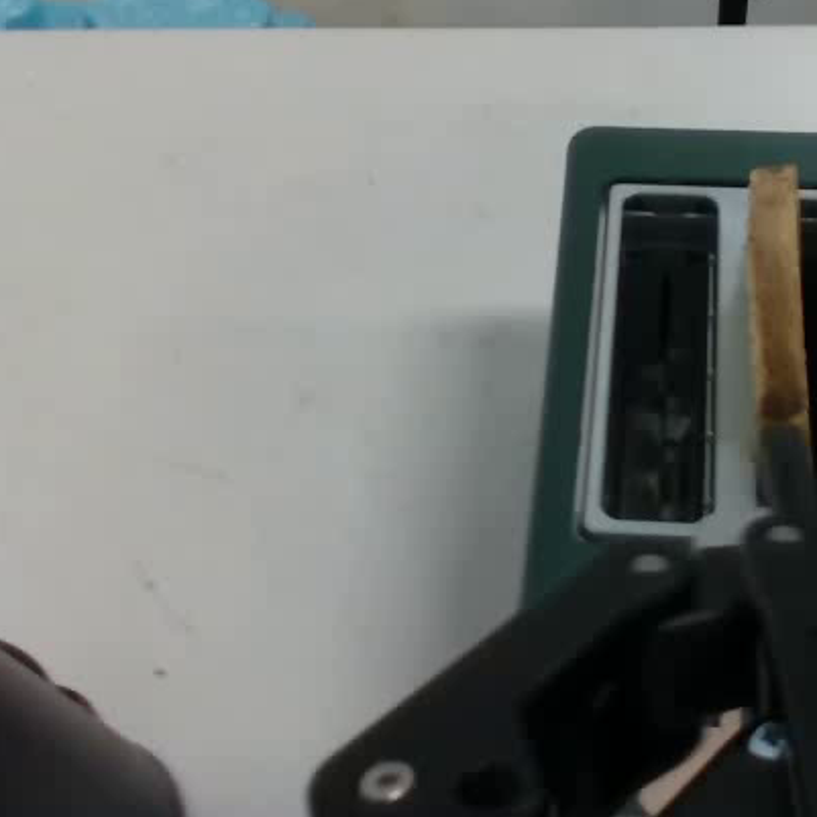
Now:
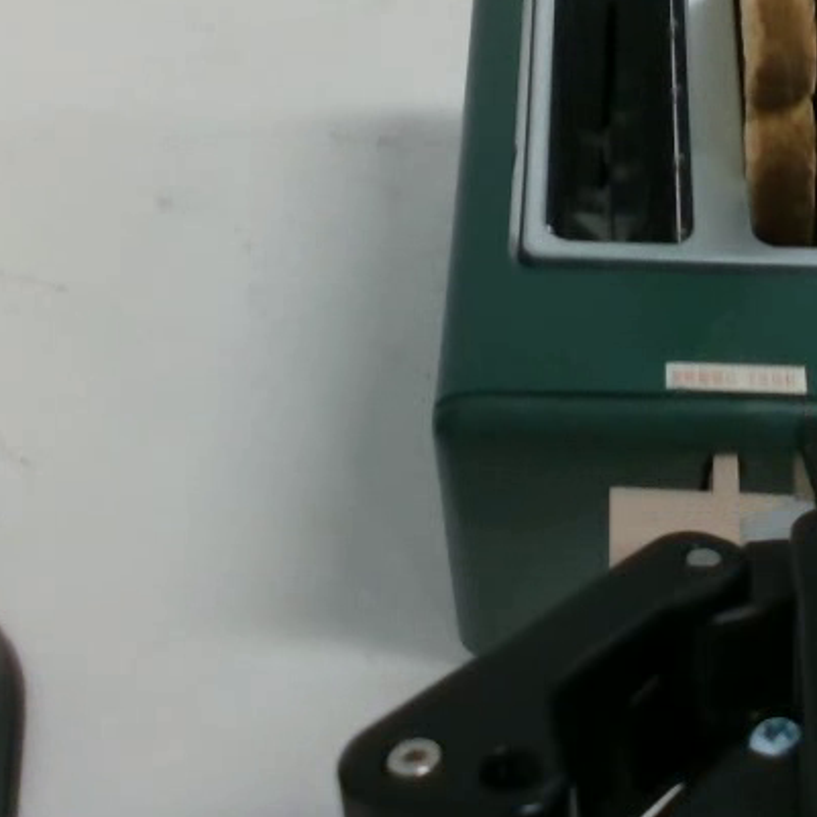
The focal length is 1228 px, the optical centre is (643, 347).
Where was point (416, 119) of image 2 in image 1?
[510, 319]
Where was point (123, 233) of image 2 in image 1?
[265, 422]
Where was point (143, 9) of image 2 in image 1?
[283, 217]
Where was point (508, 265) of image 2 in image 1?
[571, 537]
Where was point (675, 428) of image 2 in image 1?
hidden
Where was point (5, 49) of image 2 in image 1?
[169, 254]
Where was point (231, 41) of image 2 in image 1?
[354, 247]
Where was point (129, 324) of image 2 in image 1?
[269, 504]
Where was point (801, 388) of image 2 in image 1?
hidden
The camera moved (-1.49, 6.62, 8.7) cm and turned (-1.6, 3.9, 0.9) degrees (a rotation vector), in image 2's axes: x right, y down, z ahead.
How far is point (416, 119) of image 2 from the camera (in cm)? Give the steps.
In image 1: (510, 319)
Lens distortion: small
With the camera's turn undone = (510, 319) rotated by (1.6, -3.9, -0.9) degrees = (424, 287)
Parallax in y = 287 − 119 = 168 px
Pixels from centre = 287 − 347 = -60 px
Depth = (focal length × move down − pixels from centre × move ahead) ÷ parallax = (1228 × 6.62 − (-60) × 8.7) ÷ 168 = (8129.36 − (-522)) ÷ 168 = 8651.36 ÷ 168 = 51.5 cm
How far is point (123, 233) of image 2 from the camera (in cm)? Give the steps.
In image 1: (265, 422)
Lens distortion: small
With the camera's turn undone = (265, 422) rotated by (1.6, -3.9, -0.9) degrees = (173, 396)
Parallax in y = 396 − 233 = 163 px
Pixels from centre = 396 − 347 = 49 px
Depth = (focal length × move down − pixels from centre × move ahead) ÷ parallax = (1228 × 6.62 − 49 × 8.7) ÷ 163 = (8129.36 − 426.3) ÷ 163 = 7703.06 ÷ 163 = 47.3 cm
